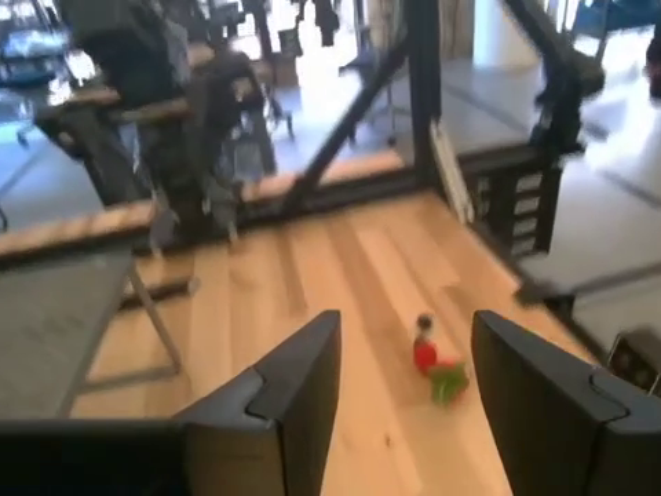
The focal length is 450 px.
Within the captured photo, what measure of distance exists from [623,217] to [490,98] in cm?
195.8

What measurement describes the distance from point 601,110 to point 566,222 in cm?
175.2

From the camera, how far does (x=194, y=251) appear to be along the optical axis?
650mm

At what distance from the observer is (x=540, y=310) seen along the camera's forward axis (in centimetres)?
44.0

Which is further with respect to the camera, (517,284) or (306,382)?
(517,284)

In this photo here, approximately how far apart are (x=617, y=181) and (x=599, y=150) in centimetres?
44.0

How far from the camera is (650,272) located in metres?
1.71

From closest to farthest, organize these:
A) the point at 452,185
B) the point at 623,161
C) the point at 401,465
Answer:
the point at 401,465 → the point at 452,185 → the point at 623,161

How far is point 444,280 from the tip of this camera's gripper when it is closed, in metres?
0.41

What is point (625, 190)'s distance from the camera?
2262mm

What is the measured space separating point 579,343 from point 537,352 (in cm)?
38.0

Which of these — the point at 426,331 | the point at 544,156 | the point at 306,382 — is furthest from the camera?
the point at 544,156

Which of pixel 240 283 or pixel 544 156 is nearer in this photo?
pixel 240 283

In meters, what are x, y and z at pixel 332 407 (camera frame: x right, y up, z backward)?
(0.001, -0.033, -0.091)

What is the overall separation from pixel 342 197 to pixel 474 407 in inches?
15.69

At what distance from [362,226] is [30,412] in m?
0.45

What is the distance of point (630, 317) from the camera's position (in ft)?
5.02

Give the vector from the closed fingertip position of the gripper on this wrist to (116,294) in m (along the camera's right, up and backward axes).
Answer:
(-0.181, -0.015, -0.243)

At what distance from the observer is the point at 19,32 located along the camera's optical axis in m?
3.36

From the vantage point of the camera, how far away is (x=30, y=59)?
3.40 meters

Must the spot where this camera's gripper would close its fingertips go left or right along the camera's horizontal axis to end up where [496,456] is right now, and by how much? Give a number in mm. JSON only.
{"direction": "right", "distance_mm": 104}

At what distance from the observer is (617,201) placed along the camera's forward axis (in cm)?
218.4

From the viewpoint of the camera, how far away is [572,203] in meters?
2.24

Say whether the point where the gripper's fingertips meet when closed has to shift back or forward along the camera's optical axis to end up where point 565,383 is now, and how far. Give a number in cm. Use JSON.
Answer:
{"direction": "back", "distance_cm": 4.3}

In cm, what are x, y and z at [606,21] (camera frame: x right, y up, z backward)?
(227.3, 187.0, -345.7)

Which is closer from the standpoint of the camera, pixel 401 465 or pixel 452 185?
pixel 401 465

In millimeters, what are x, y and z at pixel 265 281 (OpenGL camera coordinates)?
(-79, -42, -562)
